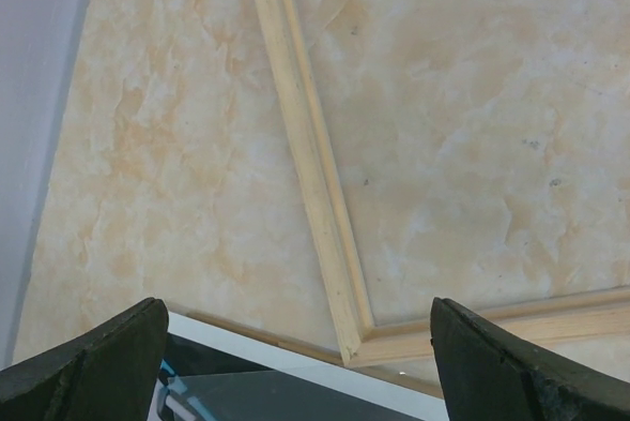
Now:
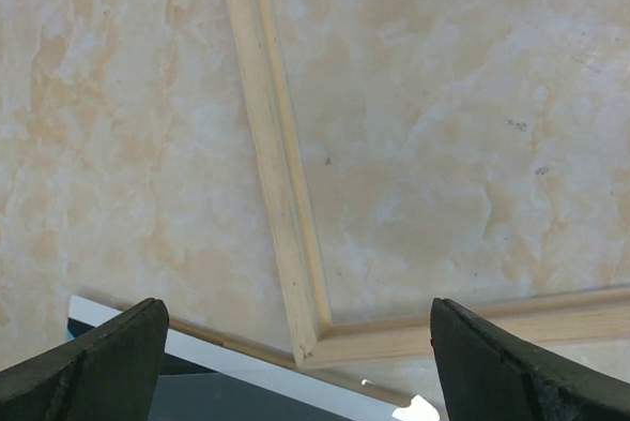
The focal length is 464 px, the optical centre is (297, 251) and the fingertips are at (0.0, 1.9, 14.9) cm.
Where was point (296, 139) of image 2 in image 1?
[334, 165]
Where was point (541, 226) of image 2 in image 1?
[557, 231]
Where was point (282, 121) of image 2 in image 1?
[325, 150]
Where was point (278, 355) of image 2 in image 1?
[328, 354]
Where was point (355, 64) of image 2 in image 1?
[387, 99]
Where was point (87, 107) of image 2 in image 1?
[160, 145]
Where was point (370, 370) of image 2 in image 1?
[410, 366]
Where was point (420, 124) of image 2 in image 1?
[445, 147]
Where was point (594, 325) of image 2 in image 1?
[609, 322]
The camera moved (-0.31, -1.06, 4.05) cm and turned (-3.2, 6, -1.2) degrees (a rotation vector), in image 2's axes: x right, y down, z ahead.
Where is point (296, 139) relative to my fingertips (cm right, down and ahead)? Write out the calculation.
Match in image 1: (334, 165)
Lens distortion: small
With the camera's turn undone = (334, 165) rotated by (3.2, -6, 1.2) degrees = (288, 138)
Parallax in x = 288 - 296 = -8 px, too small to triangulate
Depth ≈ 26.7 cm
Right of the camera = (x - centre x) × depth / focal length = (296 - 297) × 26.7 / 464 = -0.1 cm
Down from the camera = (y - centre y) × depth / focal length = (139 - 251) × 26.7 / 464 = -6.4 cm
Offset = (right, down, depth) - fingertips = (-0.1, -6.4, 26.7) - (0.0, 1.9, 14.9) = (-0.1, -8.3, 11.8) cm
Between the fingers? no
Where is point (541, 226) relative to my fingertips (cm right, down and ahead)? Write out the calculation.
Match in image 1: (557, 231)
Lens distortion: small
With the camera's turn undone = (557, 231) rotated by (3.2, -6, 1.2) degrees = (498, 211)
Parallax in x = 498 - 541 = -43 px
Pixels from centre = 498 - 297 = 201 px
Depth = (focal length × move right - pixels from centre × move ahead) / parallax = (464 × (-0.31) - 201 × 4.05) / (-43) = (-143.84 - 814.05) / (-43) = -957.89 / (-43) = 22.3 cm
Right of the camera = (x - centre x) × depth / focal length = (541 - 297) × 22.3 / 464 = 11.7 cm
Down from the camera = (y - centre y) × depth / focal length = (226 - 251) × 22.3 / 464 = -1.2 cm
Offset = (right, down, depth) - fingertips = (11.7, -1.2, 22.3) - (0.0, 1.9, 14.9) = (11.7, -3.1, 7.4) cm
Between the fingers? no
